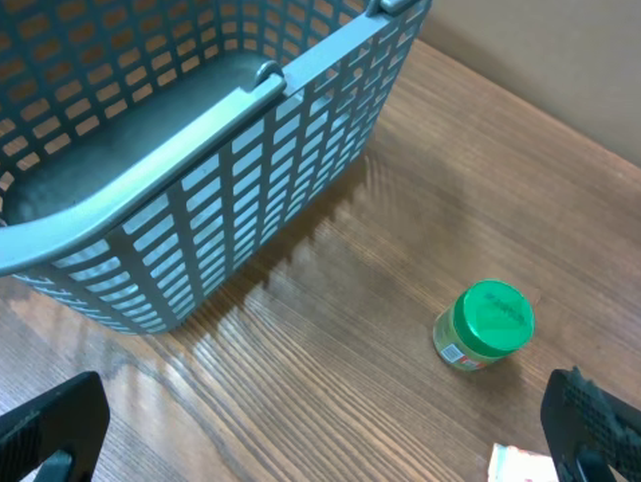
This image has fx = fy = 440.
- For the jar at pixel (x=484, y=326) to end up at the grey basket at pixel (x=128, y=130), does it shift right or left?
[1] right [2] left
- [2]
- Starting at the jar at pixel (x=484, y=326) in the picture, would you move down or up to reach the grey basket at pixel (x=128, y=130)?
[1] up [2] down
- [1]
